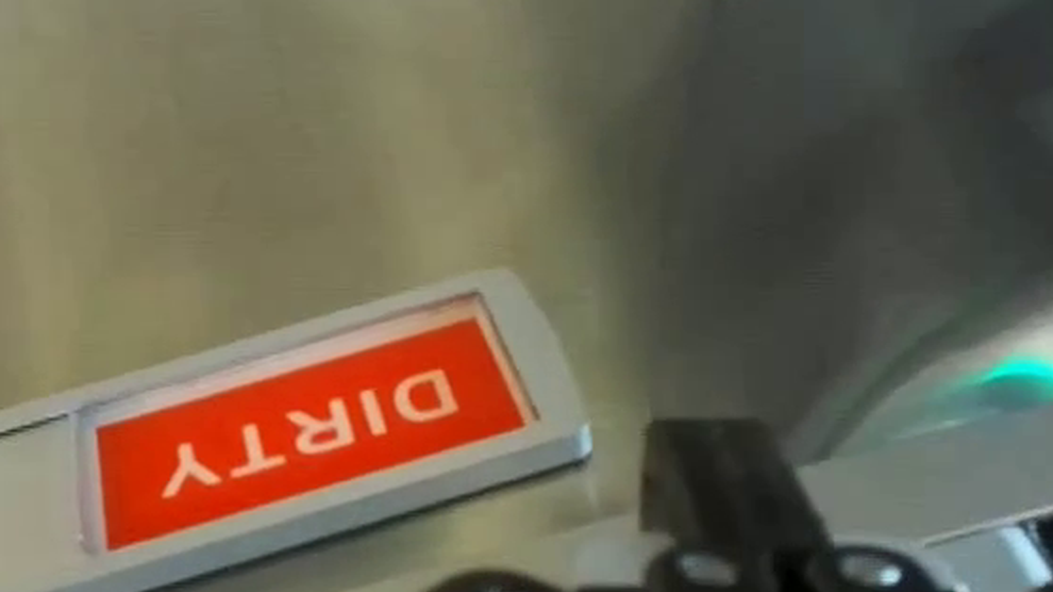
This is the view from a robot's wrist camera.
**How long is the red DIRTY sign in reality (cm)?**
Best guess, 7.4 cm.

